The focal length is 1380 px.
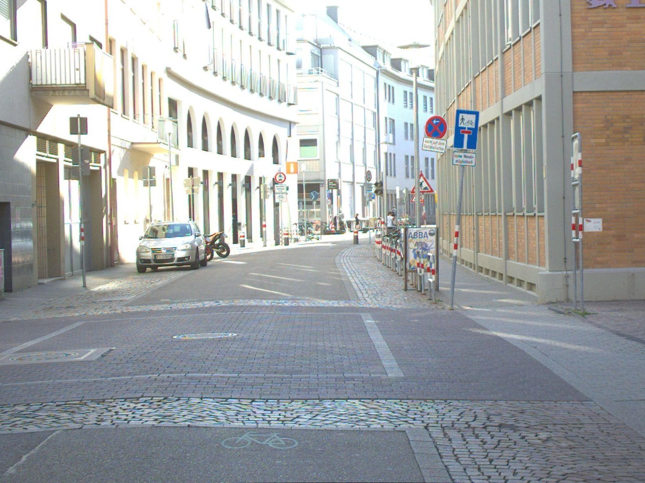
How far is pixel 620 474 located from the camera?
834 centimetres

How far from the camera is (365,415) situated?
10.7 meters

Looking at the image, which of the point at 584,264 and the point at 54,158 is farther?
the point at 54,158

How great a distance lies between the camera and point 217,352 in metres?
14.9

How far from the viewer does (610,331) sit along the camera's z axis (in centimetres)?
1765

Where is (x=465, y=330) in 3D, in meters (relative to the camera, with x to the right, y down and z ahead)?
(1.91, 1.17, 18.36)

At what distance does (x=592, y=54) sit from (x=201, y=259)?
1929 cm

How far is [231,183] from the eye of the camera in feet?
248

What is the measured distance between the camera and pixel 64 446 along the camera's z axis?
29.7 feet

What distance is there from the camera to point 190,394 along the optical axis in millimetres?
11660

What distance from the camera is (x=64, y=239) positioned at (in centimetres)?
3518

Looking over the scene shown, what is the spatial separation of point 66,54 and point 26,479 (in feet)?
79.6

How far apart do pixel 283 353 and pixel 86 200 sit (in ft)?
82.1

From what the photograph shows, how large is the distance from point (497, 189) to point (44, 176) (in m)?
10.4

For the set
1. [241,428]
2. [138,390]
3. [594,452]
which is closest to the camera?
[594,452]

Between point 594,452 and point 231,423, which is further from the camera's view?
point 231,423

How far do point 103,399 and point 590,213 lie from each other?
10139mm

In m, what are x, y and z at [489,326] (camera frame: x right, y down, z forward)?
(2.28, 1.16, 18.89)

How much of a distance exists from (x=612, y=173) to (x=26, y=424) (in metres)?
14.2

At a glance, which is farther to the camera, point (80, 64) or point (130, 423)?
point (80, 64)

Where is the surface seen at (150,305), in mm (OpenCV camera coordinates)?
(-3012, 1114, 24176)

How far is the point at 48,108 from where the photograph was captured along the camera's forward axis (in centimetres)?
3182

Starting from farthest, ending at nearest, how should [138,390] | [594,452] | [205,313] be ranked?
[205,313] > [138,390] > [594,452]
